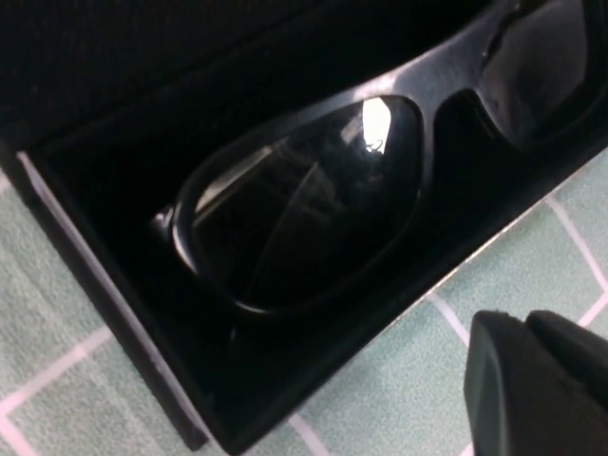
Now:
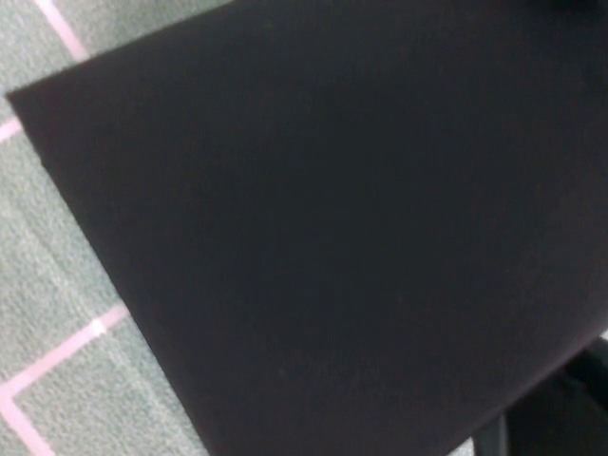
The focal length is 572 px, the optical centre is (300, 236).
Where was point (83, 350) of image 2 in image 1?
[67, 372]
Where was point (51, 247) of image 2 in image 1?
[39, 284]
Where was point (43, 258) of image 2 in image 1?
[32, 294]
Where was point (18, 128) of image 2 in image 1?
[10, 183]
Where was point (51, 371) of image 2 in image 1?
[40, 391]
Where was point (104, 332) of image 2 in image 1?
[86, 356]
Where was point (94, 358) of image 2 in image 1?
[77, 379]
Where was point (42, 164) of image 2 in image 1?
[31, 213]
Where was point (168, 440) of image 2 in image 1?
[143, 449]
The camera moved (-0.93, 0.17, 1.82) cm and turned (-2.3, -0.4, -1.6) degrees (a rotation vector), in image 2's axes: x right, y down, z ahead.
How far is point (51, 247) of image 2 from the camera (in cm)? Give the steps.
Same point in image 1: (39, 284)
Lens distortion: small
Without the rotation = (39, 284) rotated by (2.3, 0.4, 1.6) degrees = (43, 254)
Parallax in x = 43 - 51 = -8 px, too small to triangulate
Estimated depth ≈ 10.6 cm
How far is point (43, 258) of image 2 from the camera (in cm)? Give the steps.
Same point in image 1: (32, 294)
Lens distortion: small
Without the rotation = (32, 294) rotated by (2.3, 0.4, 1.6) degrees = (36, 263)
Parallax in x = 36 - 43 = -7 px, too small to triangulate
Estimated depth ≈ 10.5 cm
